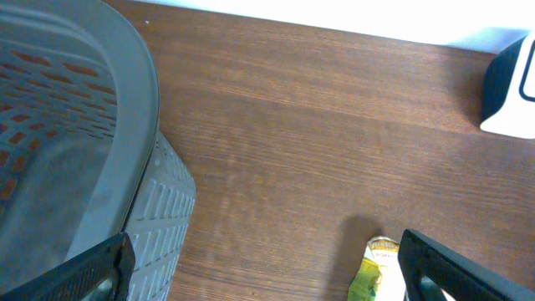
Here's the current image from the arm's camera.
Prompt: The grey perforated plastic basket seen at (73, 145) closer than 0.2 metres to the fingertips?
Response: No.

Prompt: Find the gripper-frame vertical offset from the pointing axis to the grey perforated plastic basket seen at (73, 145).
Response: 0.090 metres down.

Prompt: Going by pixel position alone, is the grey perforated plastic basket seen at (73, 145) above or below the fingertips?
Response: Above.

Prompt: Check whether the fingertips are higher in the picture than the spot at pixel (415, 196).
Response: No.

